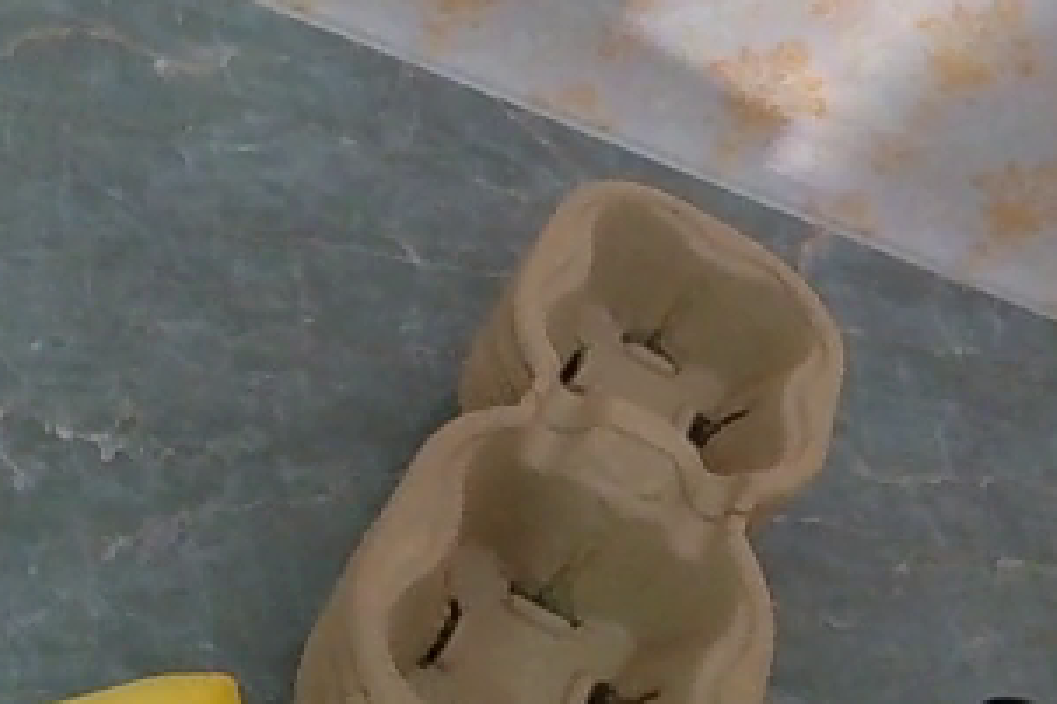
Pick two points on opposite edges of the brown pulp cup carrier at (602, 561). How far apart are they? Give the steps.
Physical size ≈ 10.5 cm
Opposite edges: (419, 455), (770, 658)
Size in pixels = √((770 - 419)² + (658 - 455)²) = 405 px
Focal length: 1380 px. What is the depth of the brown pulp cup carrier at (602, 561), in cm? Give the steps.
Depth = focal length · physical size / size in pixels = 1380 · 10.5 / 405 = 35.8 cm
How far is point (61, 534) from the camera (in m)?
0.38
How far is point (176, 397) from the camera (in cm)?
42.7
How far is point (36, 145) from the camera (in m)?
0.46
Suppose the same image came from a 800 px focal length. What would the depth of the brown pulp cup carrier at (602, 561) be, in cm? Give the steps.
Depth = focal length · physical size / size in pixels = 800 · 10.5 / 405 = 20.7 cm
